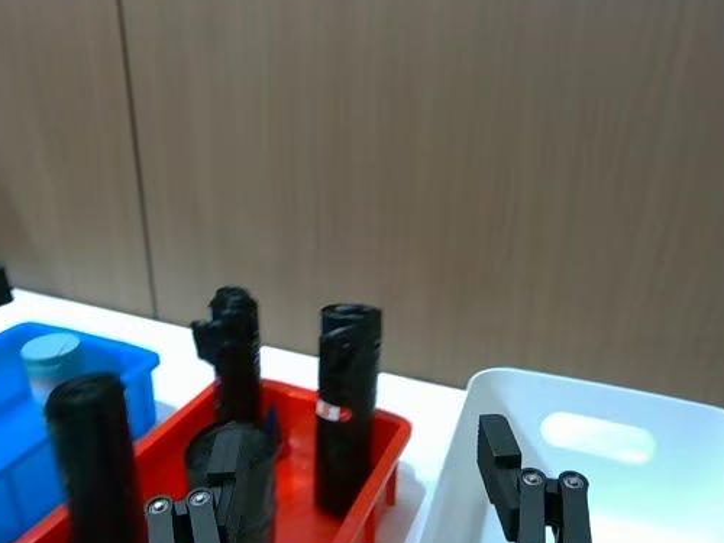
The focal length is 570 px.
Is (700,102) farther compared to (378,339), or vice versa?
(700,102)

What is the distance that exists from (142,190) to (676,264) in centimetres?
58.6

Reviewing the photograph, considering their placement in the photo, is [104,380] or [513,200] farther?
[513,200]

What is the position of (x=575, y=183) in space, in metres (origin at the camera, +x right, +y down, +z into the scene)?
(0.192, -0.080, 0.516)

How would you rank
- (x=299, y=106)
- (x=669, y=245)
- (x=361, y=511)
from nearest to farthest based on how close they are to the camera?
(x=361, y=511)
(x=669, y=245)
(x=299, y=106)

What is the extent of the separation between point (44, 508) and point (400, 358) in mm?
367

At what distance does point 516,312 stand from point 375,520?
0.852 feet

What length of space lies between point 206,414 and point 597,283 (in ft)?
1.225

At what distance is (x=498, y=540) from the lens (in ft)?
1.418

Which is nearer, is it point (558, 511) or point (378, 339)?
point (558, 511)

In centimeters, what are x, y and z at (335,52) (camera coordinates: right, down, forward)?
(-2.6, -21.4, 55.1)

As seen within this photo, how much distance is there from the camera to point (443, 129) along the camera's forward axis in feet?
1.773

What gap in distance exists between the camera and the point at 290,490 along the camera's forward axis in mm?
473

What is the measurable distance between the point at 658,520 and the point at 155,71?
643mm

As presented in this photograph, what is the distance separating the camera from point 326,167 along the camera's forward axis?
0.596 metres

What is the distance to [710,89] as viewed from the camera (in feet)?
1.493

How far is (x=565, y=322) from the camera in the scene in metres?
0.564

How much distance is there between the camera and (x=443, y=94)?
0.529 meters

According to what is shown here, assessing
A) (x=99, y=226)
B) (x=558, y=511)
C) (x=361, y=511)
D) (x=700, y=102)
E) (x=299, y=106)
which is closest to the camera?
(x=558, y=511)

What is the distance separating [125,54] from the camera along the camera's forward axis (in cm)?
63.3

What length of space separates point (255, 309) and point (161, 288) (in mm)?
337

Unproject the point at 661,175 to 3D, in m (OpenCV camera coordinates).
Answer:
(0.256, -0.082, 0.489)

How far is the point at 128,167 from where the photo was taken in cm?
68.6
